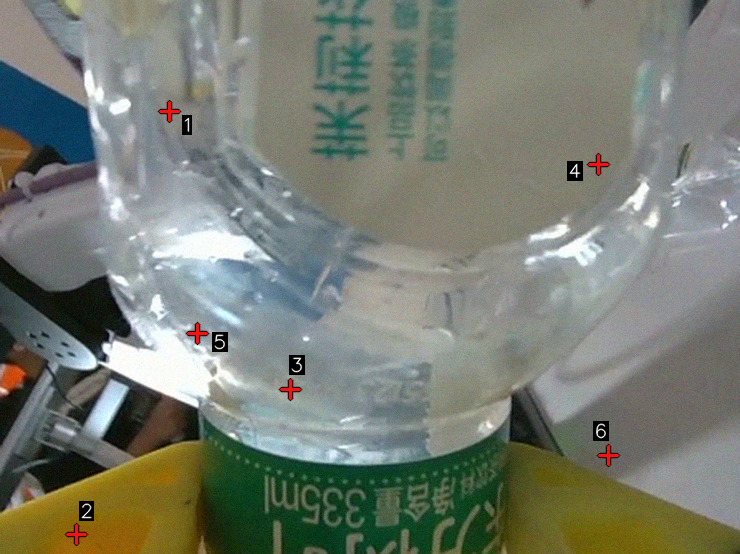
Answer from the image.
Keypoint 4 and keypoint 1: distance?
~1.8 inches
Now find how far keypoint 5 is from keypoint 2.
~1.0 inches
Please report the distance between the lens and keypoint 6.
~18.8 inches
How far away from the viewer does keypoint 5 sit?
~2.9 inches
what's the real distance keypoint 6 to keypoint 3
~18.0 inches
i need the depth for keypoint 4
~2.8 inches
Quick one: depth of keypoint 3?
~2.9 inches
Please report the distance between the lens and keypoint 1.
~2.7 inches
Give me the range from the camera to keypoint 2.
~2.8 inches
